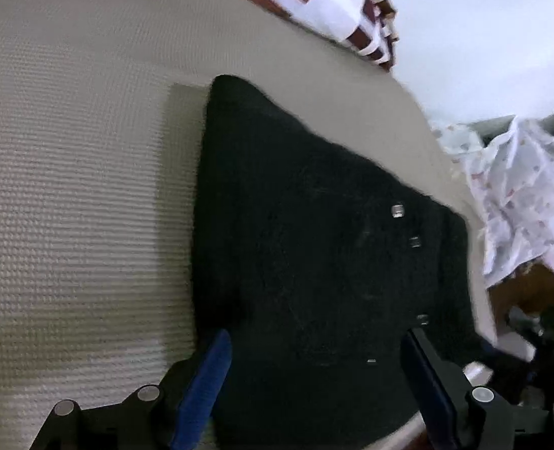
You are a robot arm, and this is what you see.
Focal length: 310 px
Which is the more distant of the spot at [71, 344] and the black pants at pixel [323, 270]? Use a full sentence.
Between the spot at [71, 344] and the black pants at pixel [323, 270], the object deeper in the scene is the black pants at pixel [323, 270].
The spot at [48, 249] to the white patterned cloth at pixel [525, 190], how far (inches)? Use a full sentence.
From the spot at [48, 249] to the white patterned cloth at pixel [525, 190] it is 47.6 in.
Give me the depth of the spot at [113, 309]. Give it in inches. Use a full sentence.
Along the camera's viewing axis, the spot at [113, 309] is 5.3 in out.
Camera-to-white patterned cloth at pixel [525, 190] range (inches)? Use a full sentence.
The depth of the white patterned cloth at pixel [525, 190] is 32.5 in.
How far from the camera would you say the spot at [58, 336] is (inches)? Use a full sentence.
From where the picture was taken, the spot at [58, 336] is about 4.4 in away.
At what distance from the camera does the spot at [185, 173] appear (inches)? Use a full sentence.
In this image, the depth of the spot at [185, 173] is roughly 7.4 in.
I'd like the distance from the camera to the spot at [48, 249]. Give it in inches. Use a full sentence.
From the lens, the spot at [48, 249] is about 4.8 in away.
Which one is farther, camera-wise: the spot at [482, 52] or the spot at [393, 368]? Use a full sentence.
From the camera's viewpoint, the farther of the spot at [482, 52] and the spot at [393, 368] is the spot at [482, 52].
